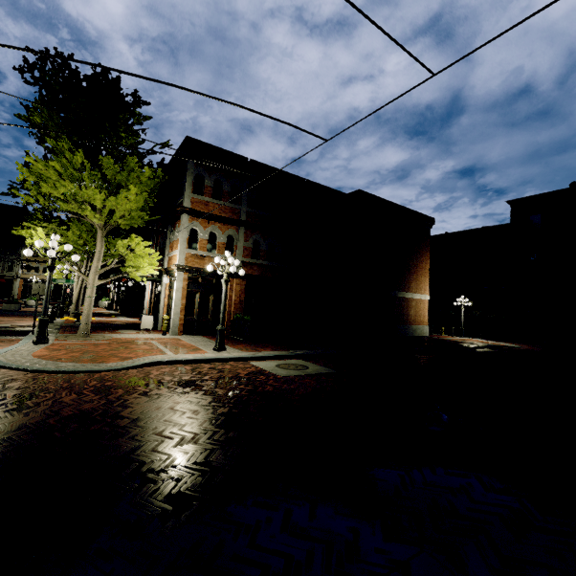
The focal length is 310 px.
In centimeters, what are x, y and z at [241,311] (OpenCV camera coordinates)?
(-253, 127, 1678)

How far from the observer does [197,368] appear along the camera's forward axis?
8799 millimetres

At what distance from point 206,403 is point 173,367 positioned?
128 inches

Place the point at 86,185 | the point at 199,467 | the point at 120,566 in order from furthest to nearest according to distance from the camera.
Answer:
1. the point at 86,185
2. the point at 199,467
3. the point at 120,566

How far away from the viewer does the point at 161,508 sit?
2.95m

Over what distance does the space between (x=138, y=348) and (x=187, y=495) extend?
28.2 ft

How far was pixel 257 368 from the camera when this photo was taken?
9298 millimetres

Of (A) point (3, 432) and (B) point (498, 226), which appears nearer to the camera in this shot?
(A) point (3, 432)

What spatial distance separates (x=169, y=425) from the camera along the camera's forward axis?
190 inches

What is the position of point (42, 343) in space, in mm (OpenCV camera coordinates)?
(-8001, 1787, 10210)

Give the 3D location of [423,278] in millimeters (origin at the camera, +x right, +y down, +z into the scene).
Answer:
(11742, -795, 26301)

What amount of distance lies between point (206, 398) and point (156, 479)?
2842 millimetres

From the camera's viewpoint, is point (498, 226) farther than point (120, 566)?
Yes

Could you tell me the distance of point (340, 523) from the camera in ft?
9.39

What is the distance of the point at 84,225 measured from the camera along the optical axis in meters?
13.5

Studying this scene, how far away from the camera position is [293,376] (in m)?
8.60

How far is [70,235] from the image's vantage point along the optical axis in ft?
41.8

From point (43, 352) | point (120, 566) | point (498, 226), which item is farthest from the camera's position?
point (498, 226)

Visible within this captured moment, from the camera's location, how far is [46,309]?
10363 millimetres

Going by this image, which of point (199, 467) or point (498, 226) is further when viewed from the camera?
point (498, 226)

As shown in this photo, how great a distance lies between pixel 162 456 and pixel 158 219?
19.4 m

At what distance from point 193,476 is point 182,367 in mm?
5646

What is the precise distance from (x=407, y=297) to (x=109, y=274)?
86.3 feet
